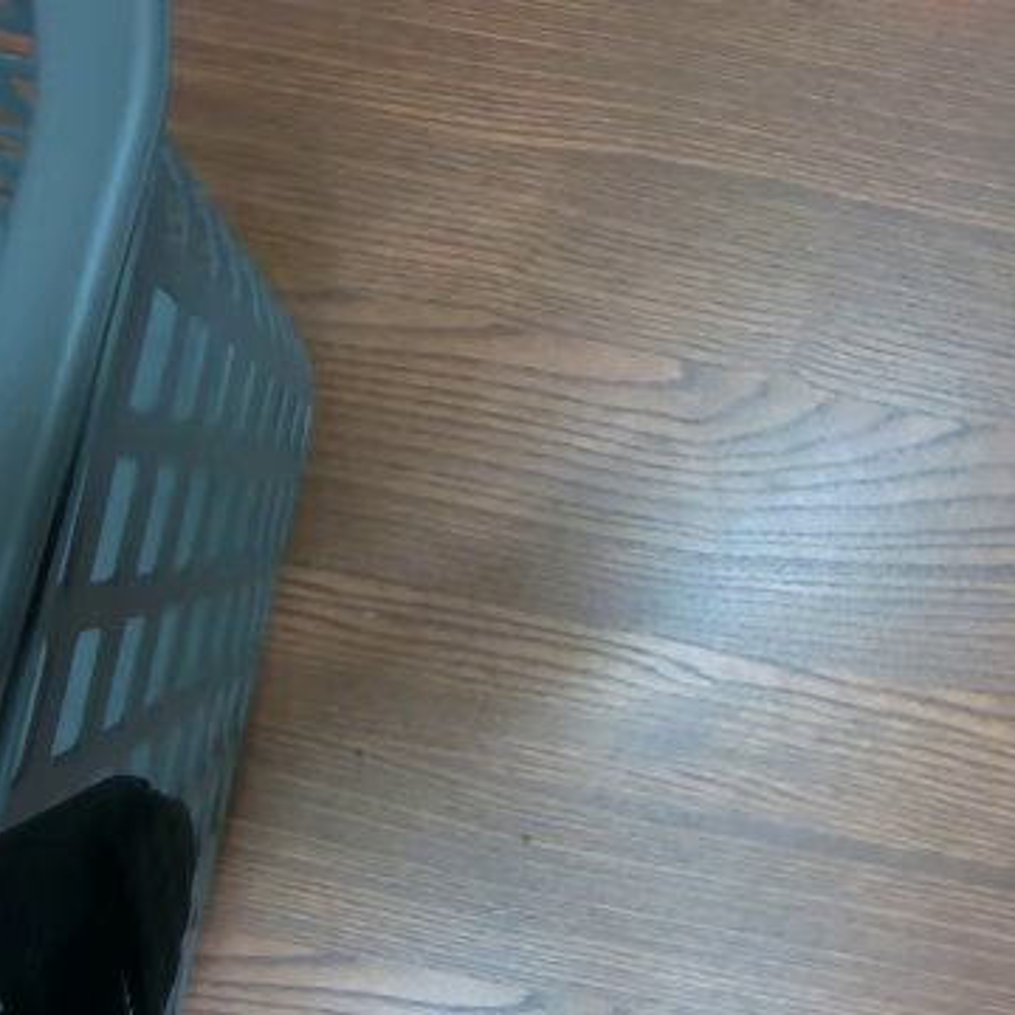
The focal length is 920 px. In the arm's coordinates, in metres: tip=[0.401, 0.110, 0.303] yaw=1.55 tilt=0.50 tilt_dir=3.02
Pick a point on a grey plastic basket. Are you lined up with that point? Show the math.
Grey plastic basket: pixel (9, 365)
Going straight down, the gripper lands at: (567, 618)
Gap right in the image: about -0.075 m
Gap up in the image: about 0.051 m
Image right, in the arm's axes = (cos(yaw), sin(yaw)) = (cos(1.55), sin(1.55)) = (0.021, 1.000)
Image up, in the arm's axes = (-sin(yaw), cos(yaw)) = (-1.000, 0.021)
Move = gap right * image right + gap up * image up = -0.075 * (0.021, 1.000) + 0.051 * (-1.000, 0.021) = (-0.053, -0.074) m
New position = tip + move = (0.401, 0.110) + (-0.053, -0.074) = (0.348, 0.036) m
Distance to move = sqrt((-0.053)^2 + (-0.074)^2) = 0.091 m
Lined up (within 0.02 m)? 0.091 >= 0.02, so no
